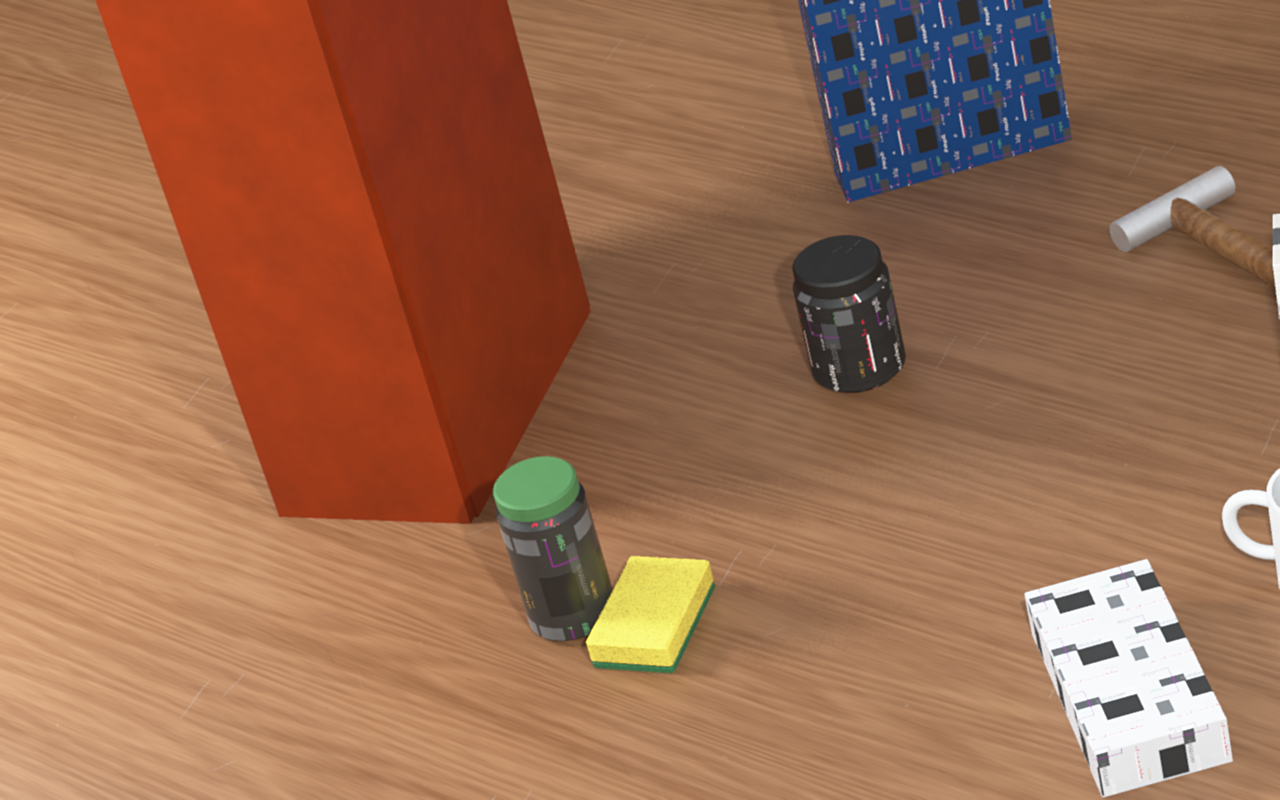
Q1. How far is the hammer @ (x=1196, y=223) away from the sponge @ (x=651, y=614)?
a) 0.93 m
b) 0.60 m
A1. b

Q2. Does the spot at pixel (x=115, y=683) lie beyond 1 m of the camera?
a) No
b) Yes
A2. b

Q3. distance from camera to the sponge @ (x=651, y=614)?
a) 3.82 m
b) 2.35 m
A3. b

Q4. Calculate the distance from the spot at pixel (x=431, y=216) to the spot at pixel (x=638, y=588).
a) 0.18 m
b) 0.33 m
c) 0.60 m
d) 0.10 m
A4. b

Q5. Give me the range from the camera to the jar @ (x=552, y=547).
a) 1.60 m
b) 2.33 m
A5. b

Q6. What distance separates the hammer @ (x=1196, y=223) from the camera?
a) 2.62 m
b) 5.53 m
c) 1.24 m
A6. a

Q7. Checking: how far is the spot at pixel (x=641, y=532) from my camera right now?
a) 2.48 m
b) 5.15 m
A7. a

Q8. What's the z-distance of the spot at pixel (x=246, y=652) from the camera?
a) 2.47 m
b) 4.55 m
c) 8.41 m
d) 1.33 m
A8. a

